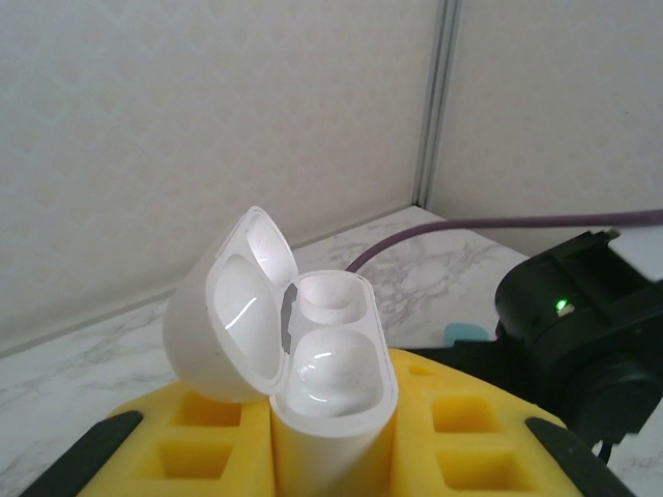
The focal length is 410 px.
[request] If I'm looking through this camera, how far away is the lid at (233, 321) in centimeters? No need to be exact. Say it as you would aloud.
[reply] seven centimetres
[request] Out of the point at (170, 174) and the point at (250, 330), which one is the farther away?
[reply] the point at (170, 174)
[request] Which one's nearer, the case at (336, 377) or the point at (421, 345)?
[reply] the case at (336, 377)
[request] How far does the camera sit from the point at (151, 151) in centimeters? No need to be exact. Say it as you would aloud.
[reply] fifty-seven centimetres
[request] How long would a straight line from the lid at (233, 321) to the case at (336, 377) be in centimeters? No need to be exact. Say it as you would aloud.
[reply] two centimetres
